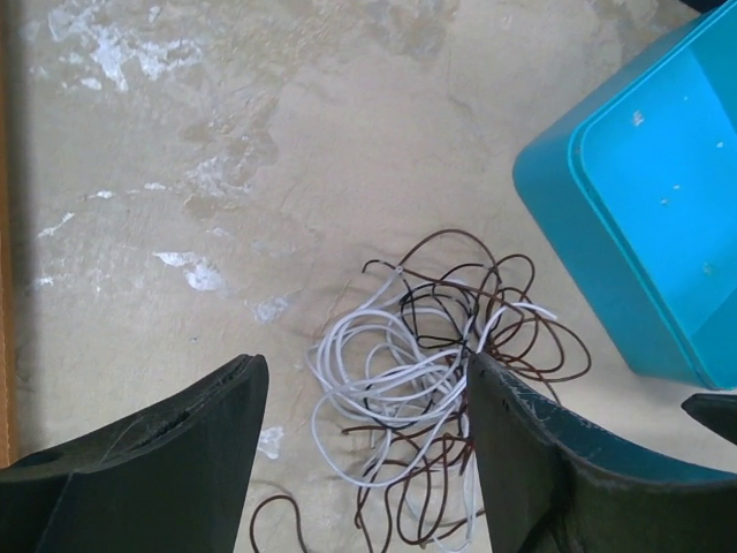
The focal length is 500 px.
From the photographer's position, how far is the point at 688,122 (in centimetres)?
34.4

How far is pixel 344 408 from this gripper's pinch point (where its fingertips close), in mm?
136

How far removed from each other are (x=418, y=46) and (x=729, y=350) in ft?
0.902

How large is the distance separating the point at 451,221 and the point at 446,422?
0.387ft

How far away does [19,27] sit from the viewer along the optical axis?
0.766ft

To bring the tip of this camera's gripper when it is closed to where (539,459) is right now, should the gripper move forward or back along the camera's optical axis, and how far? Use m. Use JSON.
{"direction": "back", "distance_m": 0.070}

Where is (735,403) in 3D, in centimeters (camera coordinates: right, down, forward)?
(16.3, 5.7, 21.0)

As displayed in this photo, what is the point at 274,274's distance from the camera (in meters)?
0.265

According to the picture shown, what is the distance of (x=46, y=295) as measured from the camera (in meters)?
0.236

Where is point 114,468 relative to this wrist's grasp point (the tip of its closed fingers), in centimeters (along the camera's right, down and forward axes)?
(-3.3, -0.1, -8.1)

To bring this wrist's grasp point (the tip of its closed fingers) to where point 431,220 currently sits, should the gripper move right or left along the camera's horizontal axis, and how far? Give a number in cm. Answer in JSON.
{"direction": "right", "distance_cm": 3.8}

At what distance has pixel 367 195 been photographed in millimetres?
279

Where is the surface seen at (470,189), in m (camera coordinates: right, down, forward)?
(0.062, -0.052, 0.297)

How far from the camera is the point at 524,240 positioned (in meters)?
0.308

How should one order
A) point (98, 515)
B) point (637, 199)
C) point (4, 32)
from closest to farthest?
point (98, 515) < point (4, 32) < point (637, 199)

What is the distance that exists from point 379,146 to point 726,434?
0.225 metres

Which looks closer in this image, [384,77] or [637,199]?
[384,77]

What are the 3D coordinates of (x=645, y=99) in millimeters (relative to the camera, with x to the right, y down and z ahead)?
(192, -122, 333)

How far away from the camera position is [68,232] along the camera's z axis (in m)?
0.238

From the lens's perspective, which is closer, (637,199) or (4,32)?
(4,32)

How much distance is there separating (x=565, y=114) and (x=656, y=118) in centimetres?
7.9

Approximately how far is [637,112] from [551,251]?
0.119 metres

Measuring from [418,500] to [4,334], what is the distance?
223mm

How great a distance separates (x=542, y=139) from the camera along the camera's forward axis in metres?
0.289

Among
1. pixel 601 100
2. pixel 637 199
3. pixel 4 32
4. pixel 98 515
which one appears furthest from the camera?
pixel 637 199

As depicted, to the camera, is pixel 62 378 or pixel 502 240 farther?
pixel 502 240

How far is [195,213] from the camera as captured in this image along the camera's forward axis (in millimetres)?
254
